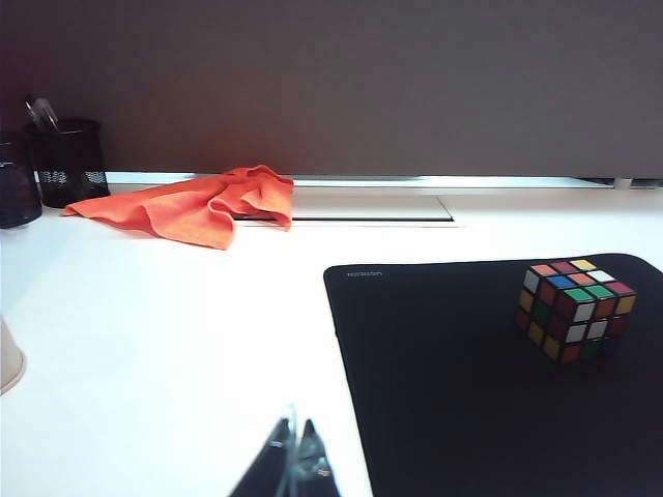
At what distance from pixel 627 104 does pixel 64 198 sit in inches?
31.29

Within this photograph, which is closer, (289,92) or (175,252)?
(175,252)

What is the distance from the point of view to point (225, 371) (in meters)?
0.35

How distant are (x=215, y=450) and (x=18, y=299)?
267mm

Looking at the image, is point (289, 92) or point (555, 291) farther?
point (289, 92)

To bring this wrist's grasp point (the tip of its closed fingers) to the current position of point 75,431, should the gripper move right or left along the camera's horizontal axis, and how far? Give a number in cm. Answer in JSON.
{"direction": "left", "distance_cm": 15.8}

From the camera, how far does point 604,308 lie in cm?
34.8

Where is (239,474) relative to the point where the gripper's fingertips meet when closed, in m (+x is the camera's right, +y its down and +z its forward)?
(-0.049, 0.092, 0.178)

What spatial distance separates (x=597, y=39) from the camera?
64.4 centimetres

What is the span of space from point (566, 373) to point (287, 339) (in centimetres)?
21.6

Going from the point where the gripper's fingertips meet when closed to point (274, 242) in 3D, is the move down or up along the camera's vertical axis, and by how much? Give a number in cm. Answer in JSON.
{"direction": "up", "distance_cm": 4.6}

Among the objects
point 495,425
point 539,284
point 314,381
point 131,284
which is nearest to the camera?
point 495,425

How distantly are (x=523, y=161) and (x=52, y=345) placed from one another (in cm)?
65.3

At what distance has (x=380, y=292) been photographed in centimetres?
44.9

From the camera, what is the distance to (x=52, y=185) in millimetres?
606

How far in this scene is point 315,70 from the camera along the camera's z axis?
0.64 m

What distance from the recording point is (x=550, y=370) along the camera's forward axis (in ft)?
1.17

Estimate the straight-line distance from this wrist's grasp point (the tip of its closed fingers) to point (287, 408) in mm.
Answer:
236

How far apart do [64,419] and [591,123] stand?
741mm

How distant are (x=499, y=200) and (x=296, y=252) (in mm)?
339

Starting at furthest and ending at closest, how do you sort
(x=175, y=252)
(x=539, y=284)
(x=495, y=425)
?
1. (x=175, y=252)
2. (x=539, y=284)
3. (x=495, y=425)

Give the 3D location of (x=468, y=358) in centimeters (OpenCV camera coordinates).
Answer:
(9.9, 8.5, 36.5)

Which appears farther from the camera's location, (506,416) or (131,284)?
(131,284)

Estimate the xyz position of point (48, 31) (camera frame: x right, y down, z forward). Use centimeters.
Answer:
(-37.1, -27.8, 59.7)

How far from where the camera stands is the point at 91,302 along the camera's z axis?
0.42 metres

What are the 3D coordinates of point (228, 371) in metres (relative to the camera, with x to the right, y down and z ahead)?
(-0.083, 0.090, 0.350)

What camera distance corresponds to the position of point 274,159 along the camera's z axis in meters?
0.70
